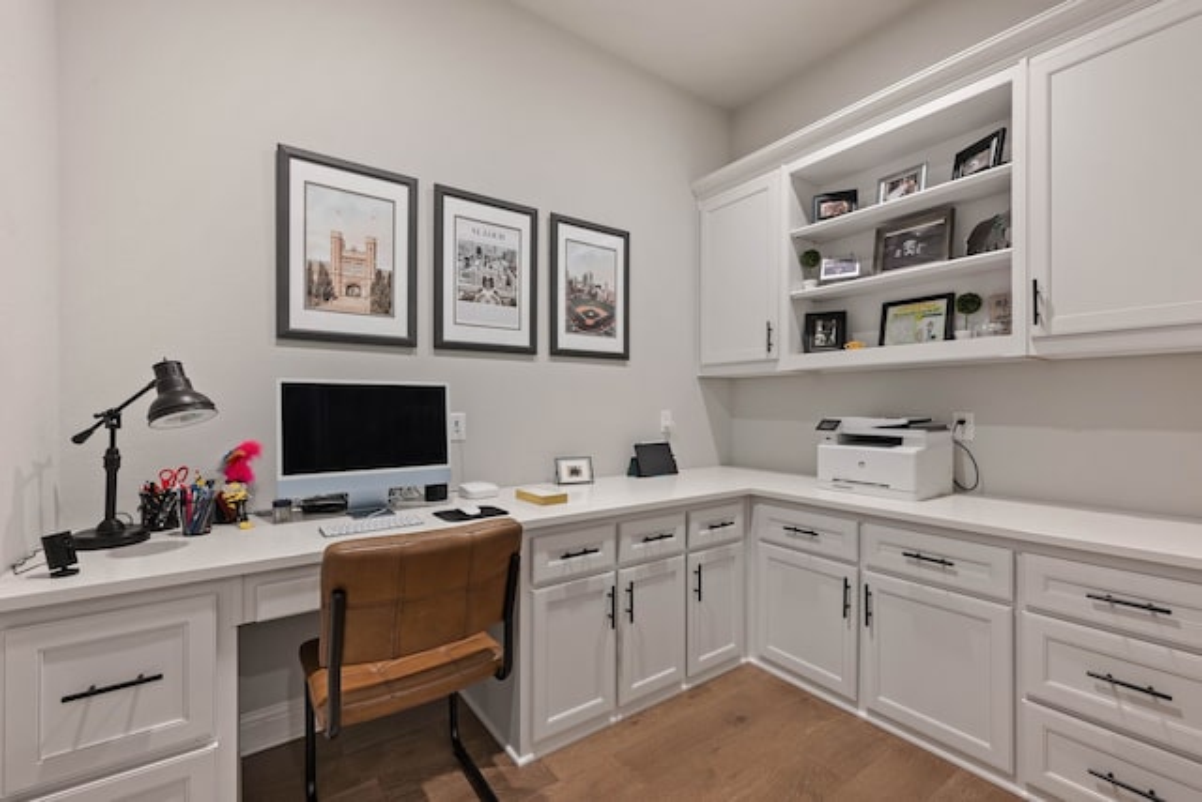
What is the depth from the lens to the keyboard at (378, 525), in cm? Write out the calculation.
Opposite edges: (319, 532), (425, 517)
True span parallel to the image plane ~ 34.0 cm
Span in the image = sqrt((425 - 319)**2 + (532 - 517)**2) = 107 px
Focal length ~ 530 px
Depth = focal length * true span / span in the image = 530 * 34.0 / 107 = 168.4 cm
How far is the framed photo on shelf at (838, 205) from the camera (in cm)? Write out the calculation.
Opposite edges: (813, 208), (858, 201)
True span parallel to the image plane ~ 22.8 cm
Span in the image = sqrt((858 - 813)**2 + (208 - 201)**2) = 46 px
Depth = focal length * true span / span in the image = 530 * 22.8 / 46 = 262.7 cm
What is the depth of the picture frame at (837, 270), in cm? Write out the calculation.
Opposite edges: (819, 271), (861, 268)
True span parallel to the image plane ~ 20.8 cm
Span in the image = sqrt((861 - 819)**2 + (271 - 268)**2) = 42 px
Depth = focal length * true span / span in the image = 530 * 20.8 / 42 = 262.5 cm
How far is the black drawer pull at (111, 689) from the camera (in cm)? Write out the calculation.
Opposite edges: (59, 699), (163, 674)
True span parallel to the image plane ~ 23.7 cm
Span in the image = sqrt((163 - 59)**2 + (699 - 674)**2) = 107 px
Depth = focal length * true span / span in the image = 530 * 23.7 / 107 = 117.4 cm
